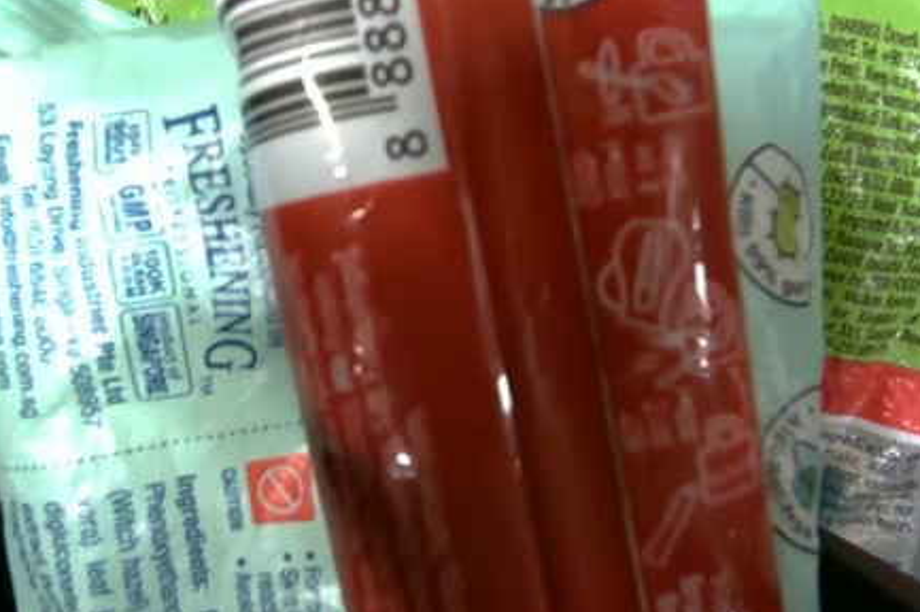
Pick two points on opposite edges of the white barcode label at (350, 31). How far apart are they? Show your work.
Real span ≈ 1.5 cm
Edges: (239, 55), (419, 17)
Span in pixels = √((419 - 239)² + (55 - 17)²) = 184 px
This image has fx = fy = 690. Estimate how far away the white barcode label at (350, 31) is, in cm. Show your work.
Distance from the camera = focal length × real span / span in pixels = 690 × 1.5 / 184 = 5.6 cm
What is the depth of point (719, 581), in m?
0.06
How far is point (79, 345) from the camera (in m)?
0.06
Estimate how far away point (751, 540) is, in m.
0.06
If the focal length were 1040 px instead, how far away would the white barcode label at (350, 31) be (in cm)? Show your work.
Distance from the camera = focal length × real span / span in pixels = 1040 × 1.5 / 184 = 8.5 cm
